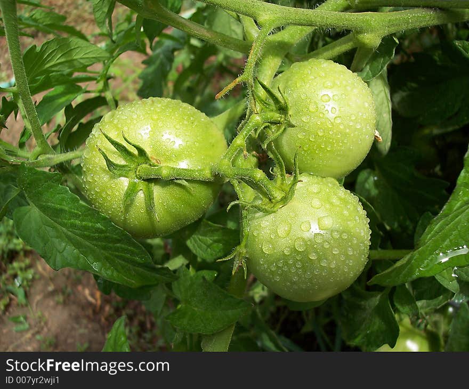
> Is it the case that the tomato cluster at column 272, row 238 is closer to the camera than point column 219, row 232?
Yes
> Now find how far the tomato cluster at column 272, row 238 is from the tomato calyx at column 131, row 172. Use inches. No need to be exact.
3 in
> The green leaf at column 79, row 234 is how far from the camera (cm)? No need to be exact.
32 cm
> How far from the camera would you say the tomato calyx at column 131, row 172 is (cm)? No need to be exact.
31 cm
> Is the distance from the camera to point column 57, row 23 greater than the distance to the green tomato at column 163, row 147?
Yes
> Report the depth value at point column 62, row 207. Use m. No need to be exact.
0.32 m
